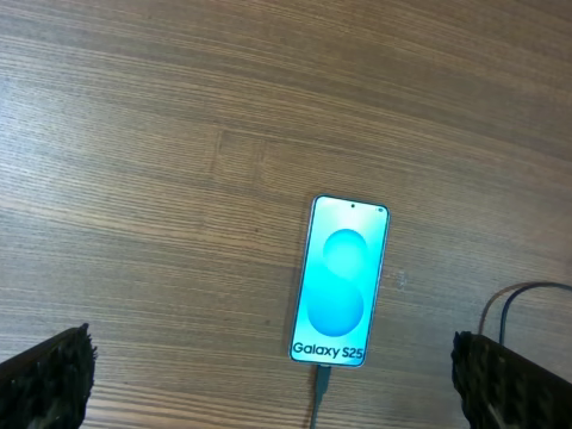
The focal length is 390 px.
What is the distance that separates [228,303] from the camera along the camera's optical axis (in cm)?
32.9

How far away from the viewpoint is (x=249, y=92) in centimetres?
32.9

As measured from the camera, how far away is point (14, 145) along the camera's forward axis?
0.963ft

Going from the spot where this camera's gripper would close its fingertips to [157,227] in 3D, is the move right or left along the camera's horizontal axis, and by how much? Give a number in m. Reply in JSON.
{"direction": "left", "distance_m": 0.103}

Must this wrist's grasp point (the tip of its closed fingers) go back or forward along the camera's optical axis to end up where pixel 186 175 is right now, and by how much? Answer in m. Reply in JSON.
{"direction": "forward", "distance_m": 0.225}

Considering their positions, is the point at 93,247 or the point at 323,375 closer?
the point at 93,247

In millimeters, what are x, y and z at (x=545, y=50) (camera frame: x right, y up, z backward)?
(259, 164, -385)

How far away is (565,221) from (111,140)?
44.0cm

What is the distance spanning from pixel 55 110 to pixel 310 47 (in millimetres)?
216

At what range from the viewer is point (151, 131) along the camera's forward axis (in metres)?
0.314

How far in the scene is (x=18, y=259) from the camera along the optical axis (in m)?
0.295

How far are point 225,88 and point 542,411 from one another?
0.308m

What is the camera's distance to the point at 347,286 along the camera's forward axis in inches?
13.41

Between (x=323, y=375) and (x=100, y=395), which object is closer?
(x=100, y=395)

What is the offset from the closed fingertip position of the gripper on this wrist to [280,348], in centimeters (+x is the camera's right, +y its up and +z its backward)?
(-0.3, -8.4, -24.4)

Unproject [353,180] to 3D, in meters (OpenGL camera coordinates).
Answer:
(0.060, 0.030, -0.348)

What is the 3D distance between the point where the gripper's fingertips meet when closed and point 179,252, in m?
0.241

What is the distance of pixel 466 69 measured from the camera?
1.209 ft

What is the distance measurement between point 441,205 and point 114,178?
29.1 centimetres

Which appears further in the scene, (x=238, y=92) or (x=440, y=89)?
(x=440, y=89)

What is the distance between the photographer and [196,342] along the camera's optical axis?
324 millimetres

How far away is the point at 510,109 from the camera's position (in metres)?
0.379

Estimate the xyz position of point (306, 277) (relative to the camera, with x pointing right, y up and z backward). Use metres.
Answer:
(0.018, -0.054, -0.335)

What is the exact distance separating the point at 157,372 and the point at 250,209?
0.514 feet

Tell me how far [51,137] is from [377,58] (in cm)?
28.3
